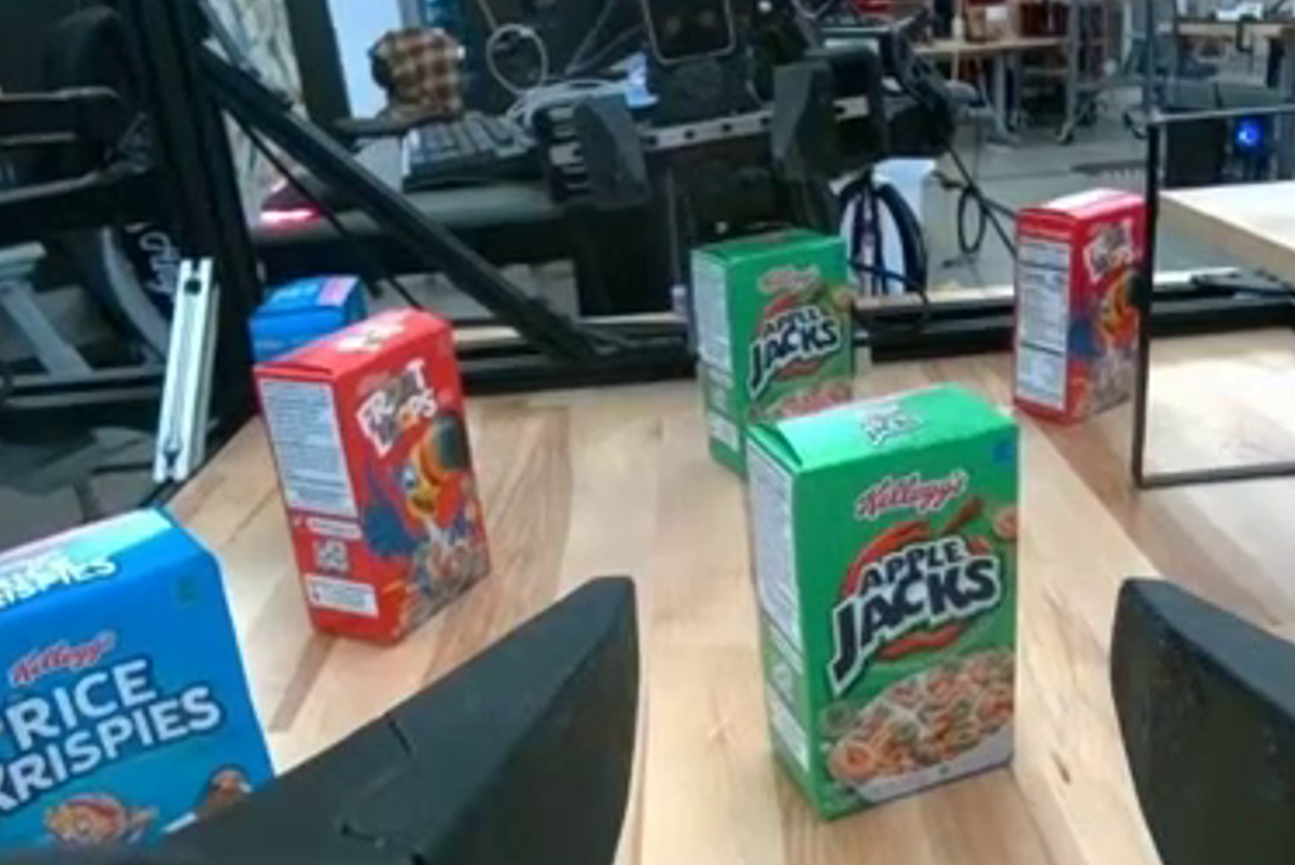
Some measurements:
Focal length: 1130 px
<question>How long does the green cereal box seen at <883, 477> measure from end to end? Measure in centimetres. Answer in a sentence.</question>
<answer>Measured end to end, the green cereal box seen at <883, 477> is approximately 12.6 cm.</answer>
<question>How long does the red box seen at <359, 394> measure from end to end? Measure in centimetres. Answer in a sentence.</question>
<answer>Measured end to end, the red box seen at <359, 394> is approximately 12.6 cm.</answer>
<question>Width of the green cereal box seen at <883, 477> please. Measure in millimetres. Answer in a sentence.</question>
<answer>The breadth of the green cereal box seen at <883, 477> is about 77 mm.</answer>
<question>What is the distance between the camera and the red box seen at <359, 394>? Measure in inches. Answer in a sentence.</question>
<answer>The red box seen at <359, 394> appears at a camera distance of 17.1 in.</answer>
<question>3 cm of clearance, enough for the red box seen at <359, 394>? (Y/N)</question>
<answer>N</answer>
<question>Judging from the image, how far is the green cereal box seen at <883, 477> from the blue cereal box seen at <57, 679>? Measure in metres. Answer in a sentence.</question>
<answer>From the green cereal box seen at <883, 477> to the blue cereal box seen at <57, 679> it is 0.213 m.</answer>
